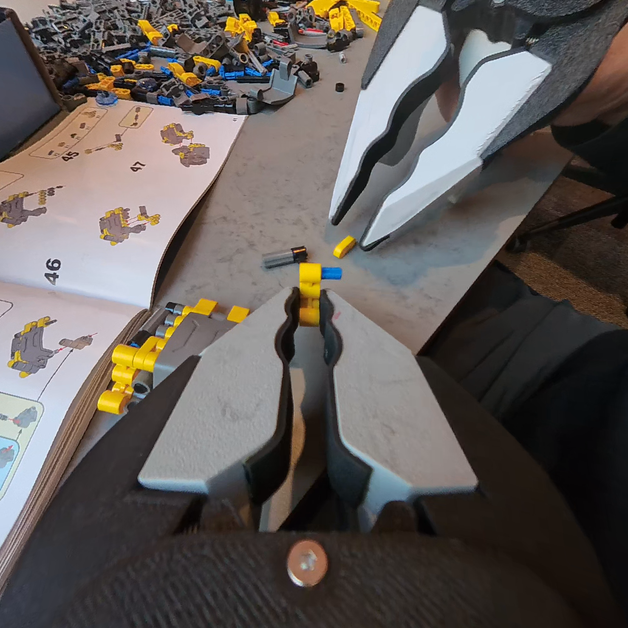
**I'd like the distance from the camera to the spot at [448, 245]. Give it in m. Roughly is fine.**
0.20m.

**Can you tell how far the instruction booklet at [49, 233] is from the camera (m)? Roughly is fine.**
0.17m.

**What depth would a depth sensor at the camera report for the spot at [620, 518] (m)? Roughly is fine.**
0.13m.

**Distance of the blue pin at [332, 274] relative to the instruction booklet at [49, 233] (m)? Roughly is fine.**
0.15m.

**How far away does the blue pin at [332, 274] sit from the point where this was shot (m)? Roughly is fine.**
0.13m.

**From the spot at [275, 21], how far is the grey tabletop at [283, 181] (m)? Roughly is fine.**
0.25m.

